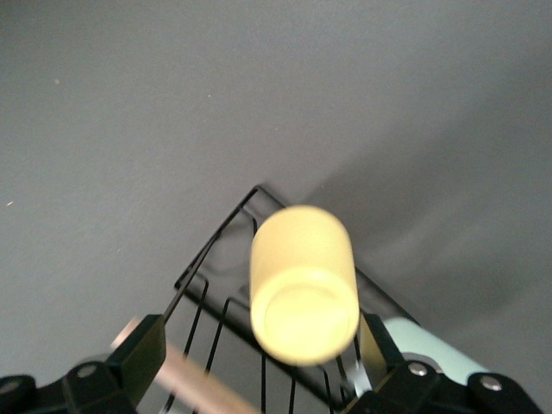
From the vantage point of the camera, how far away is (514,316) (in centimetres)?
34.1

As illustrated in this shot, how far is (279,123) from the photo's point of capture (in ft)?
0.990

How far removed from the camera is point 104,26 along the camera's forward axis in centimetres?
28.6

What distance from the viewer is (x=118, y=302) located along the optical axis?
342 millimetres

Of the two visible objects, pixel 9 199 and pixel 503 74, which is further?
pixel 9 199

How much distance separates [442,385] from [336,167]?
8.99 inches

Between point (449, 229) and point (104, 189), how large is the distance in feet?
1.095

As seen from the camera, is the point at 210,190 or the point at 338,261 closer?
the point at 338,261

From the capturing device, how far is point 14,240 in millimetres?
329

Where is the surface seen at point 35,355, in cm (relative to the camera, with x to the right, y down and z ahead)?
(-26.2, 15.9, 35.7)

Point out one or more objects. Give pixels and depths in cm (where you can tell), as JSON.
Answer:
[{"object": "pale green cup", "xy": [430, 354]}, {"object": "yellow cup", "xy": [301, 281], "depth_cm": 16.8}]

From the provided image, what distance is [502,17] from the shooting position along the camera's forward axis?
0.919ft

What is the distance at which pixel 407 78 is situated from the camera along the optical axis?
292 mm

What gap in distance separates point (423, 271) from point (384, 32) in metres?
0.225

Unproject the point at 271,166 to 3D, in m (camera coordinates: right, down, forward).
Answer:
(-0.006, -0.039, 0.310)

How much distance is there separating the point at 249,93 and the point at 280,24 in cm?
6.3

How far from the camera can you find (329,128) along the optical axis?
30.2 centimetres
